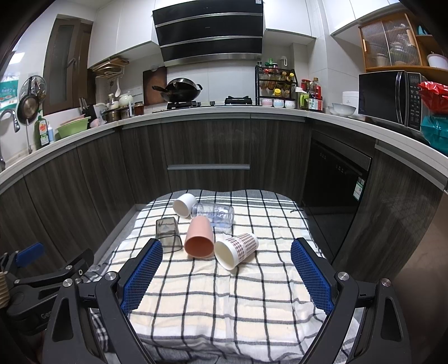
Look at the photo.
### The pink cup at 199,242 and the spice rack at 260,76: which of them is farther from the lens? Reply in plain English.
Measured from the camera, the farther of the pink cup at 199,242 and the spice rack at 260,76 is the spice rack.

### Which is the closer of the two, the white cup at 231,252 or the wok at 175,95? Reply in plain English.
Looking at the white cup at 231,252 and the wok at 175,95, the camera sits closer to the white cup.

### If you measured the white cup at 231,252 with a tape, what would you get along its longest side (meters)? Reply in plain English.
Taking its longest dimension, the white cup at 231,252 measures about 0.108 m.

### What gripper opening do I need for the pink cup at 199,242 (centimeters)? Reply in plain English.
The true width of the pink cup at 199,242 is 6.5 cm.

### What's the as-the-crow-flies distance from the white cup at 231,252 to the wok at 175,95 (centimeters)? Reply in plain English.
The 3D distance between the white cup at 231,252 and the wok at 175,95 comes to 123.1 cm.

